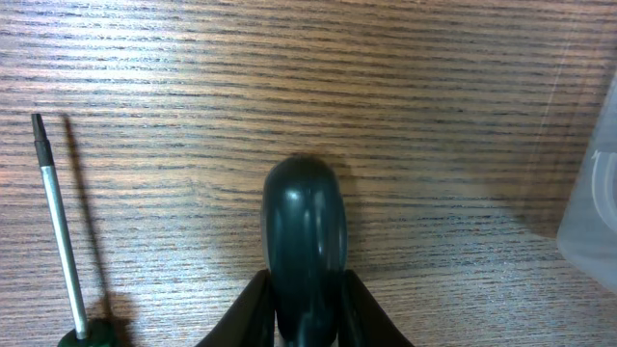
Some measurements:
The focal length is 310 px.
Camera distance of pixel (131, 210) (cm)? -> 9.4 cm.
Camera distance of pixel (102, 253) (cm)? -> 9.7 cm.
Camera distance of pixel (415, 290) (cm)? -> 10.9 cm.
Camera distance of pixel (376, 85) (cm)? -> 9.0 cm.
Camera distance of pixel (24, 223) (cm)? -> 9.3 cm.
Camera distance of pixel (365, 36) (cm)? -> 8.6 cm.
